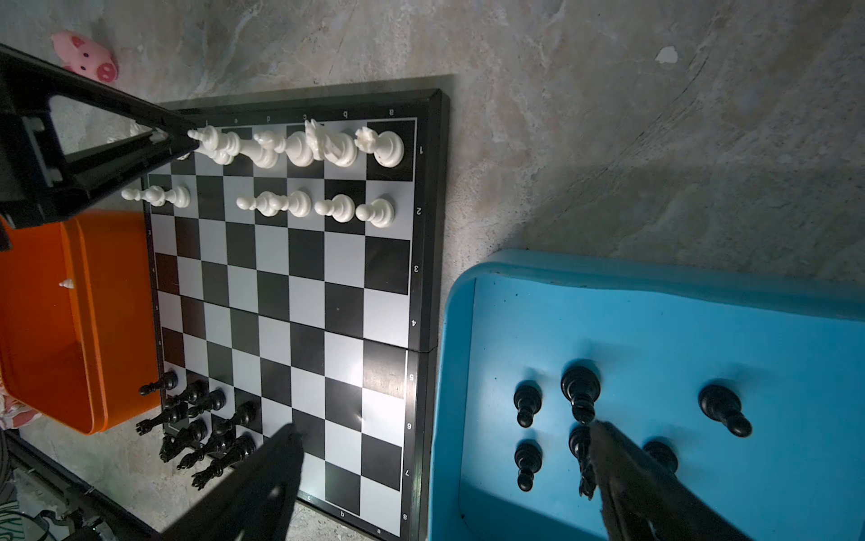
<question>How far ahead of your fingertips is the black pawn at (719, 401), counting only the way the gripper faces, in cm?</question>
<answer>3.7 centimeters</answer>
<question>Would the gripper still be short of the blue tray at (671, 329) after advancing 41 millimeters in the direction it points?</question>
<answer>yep</answer>
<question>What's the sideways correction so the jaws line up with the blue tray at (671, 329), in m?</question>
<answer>right 0.114 meters</answer>
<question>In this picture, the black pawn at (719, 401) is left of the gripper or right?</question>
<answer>right</answer>
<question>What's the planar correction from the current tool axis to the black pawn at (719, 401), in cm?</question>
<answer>right 12.9 centimeters, then down 2.8 centimeters</answer>
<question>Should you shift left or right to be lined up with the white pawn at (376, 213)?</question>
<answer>left</answer>
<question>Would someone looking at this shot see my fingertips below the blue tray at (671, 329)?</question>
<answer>yep</answer>
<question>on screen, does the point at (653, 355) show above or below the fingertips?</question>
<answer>above</answer>
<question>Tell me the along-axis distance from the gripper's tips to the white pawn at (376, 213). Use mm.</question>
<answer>107 millimeters</answer>
